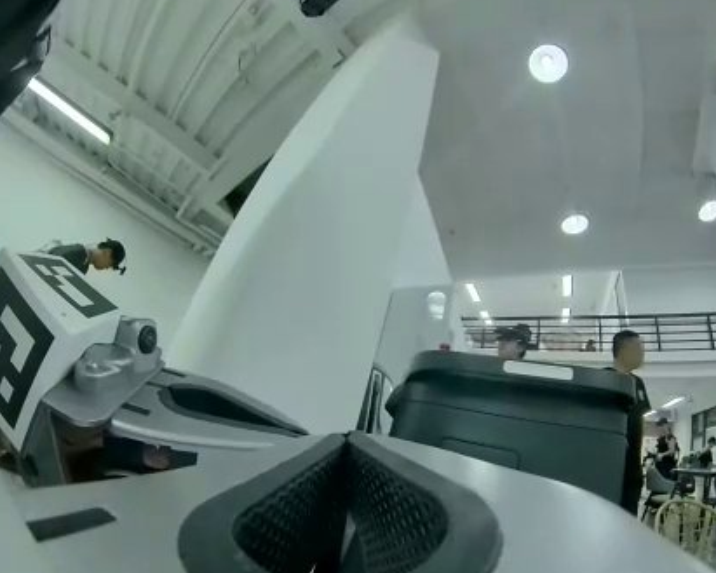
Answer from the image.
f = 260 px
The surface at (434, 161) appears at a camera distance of 4.13 m.
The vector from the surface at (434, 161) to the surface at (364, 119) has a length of 4.28 m.
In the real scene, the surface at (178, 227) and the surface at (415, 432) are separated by 3.74 m, point to point.
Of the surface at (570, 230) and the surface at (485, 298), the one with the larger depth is the surface at (485, 298).
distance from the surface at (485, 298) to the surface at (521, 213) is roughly 2.22 m
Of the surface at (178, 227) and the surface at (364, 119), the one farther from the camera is the surface at (178, 227).
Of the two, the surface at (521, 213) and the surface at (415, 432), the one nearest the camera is the surface at (415, 432).
